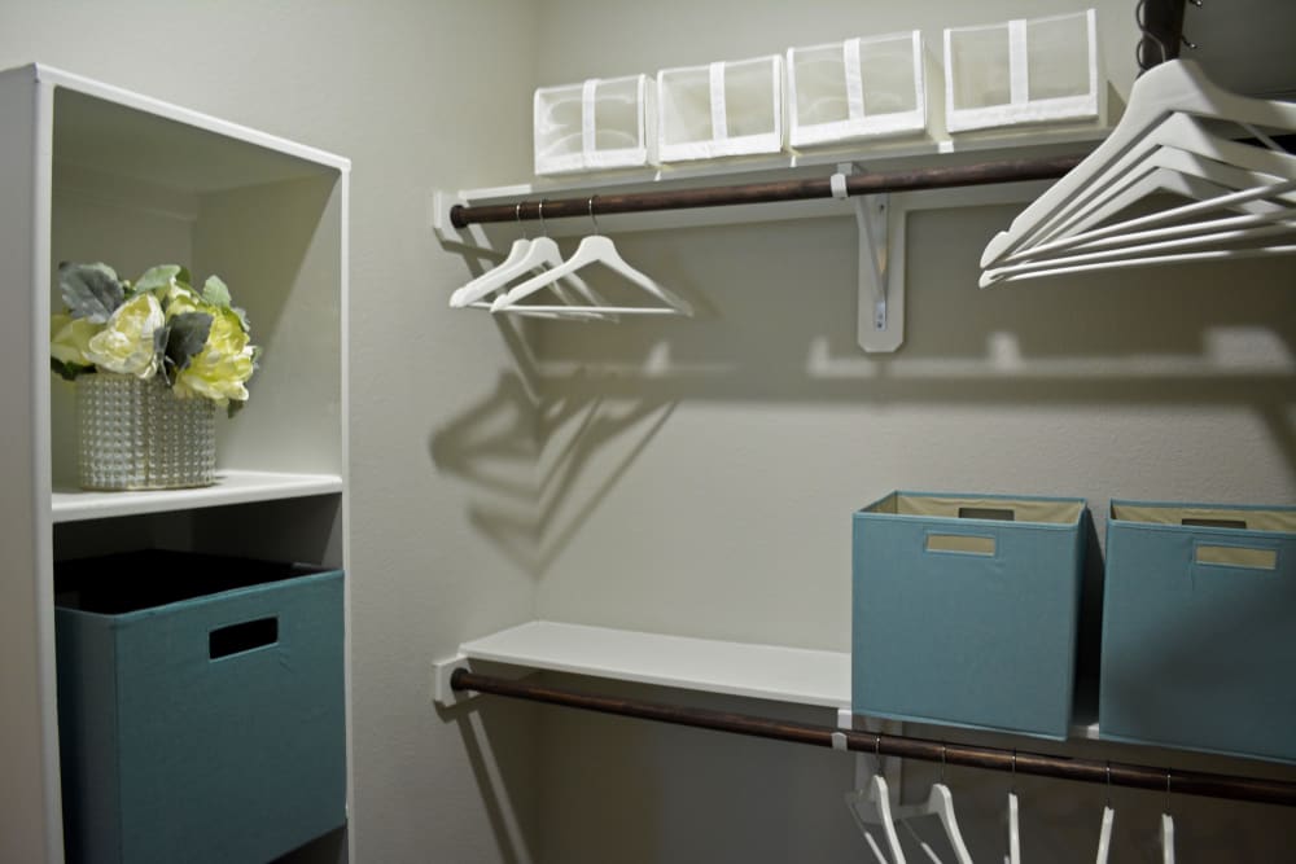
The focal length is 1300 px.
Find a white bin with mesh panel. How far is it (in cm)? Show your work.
Pixel: (1023, 73)
Edges: (945, 84), (1097, 61)
Span in the image = sqrt((1097 - 945)^2 + (84 - 61)^2) = 154 px
Actual span: about 20.5 cm
Depth = focal length * actual span / span in the image = 1300 * 20.5 / 154 = 173.1 cm
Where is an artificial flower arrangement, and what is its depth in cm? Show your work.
Pixel: (153, 330)
Edges: (65, 307), (257, 356)
Span in the image = sqrt((257 - 65)^2 + (356 - 307)^2) = 198 px
Actual span: about 22.1 cm
Depth = focal length * actual span / span in the image = 1300 * 22.1 / 198 = 145.1 cm
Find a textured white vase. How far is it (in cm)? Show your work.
Pixel: (143, 434)
Edges: (77, 415), (215, 457)
Span in the image = sqrt((215 - 77)^2 + (457 - 415)^2) = 144 px
Actual span: about 16.3 cm
Depth = focal length * actual span / span in the image = 1300 * 16.3 / 144 = 147.2 cm
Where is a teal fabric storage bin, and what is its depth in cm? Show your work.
Pixel: (968, 609)
Edges: (966, 495), (971, 726)
Span in the image = sqrt((971 - 966)^2 + (726 - 495)^2) = 231 px
Actual span: about 30.7 cm
Depth = focal length * actual span / span in the image = 1300 * 30.7 / 231 = 172.8 cm
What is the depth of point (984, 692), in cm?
172.9
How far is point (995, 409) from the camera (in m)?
2.026
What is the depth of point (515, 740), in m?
2.333
